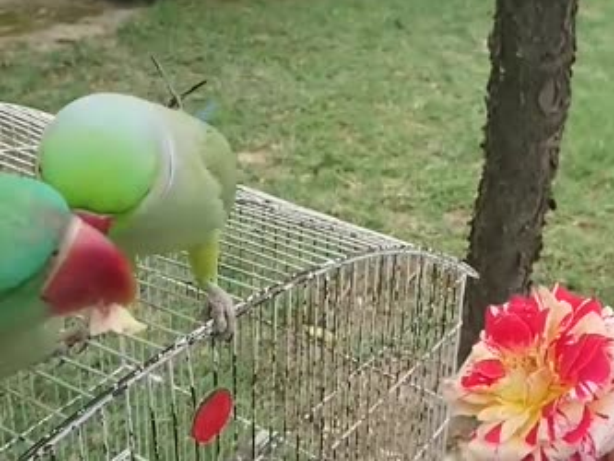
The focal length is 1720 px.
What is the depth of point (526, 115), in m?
0.94
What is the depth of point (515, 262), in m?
0.99
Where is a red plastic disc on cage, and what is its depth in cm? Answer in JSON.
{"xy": [212, 415], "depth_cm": 71.8}
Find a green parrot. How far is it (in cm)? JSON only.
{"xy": [146, 183], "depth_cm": 58.4}
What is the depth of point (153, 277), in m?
0.92
